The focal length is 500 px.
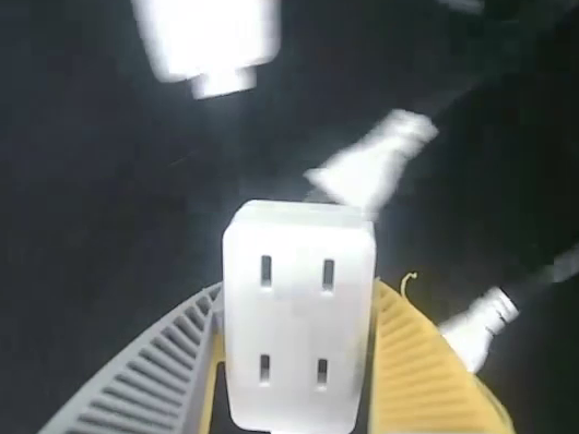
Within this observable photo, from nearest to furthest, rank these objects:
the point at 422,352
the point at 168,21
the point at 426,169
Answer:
the point at 422,352, the point at 168,21, the point at 426,169

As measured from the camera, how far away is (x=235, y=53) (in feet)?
0.51

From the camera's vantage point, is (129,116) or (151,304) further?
(151,304)

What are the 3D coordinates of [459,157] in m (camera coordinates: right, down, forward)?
(0.058, -0.020, 0.168)

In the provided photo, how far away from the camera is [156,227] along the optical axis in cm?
18.1

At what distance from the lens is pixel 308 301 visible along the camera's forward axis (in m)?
0.11

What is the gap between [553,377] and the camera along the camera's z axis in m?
0.21

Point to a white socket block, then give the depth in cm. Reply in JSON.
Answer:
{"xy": [297, 339], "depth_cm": 11.3}

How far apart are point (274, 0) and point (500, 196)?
10.1 cm

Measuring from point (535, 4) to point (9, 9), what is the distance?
0.520 feet

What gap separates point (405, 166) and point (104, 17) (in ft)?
0.35

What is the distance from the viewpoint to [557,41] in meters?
0.15

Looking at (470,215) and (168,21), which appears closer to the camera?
(168,21)

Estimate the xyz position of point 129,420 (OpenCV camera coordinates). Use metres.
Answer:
(-0.026, 0.034, 0.082)

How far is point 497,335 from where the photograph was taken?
198mm

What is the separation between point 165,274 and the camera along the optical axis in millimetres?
189

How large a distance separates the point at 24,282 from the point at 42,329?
22mm

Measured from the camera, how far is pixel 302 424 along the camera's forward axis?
0.12 m
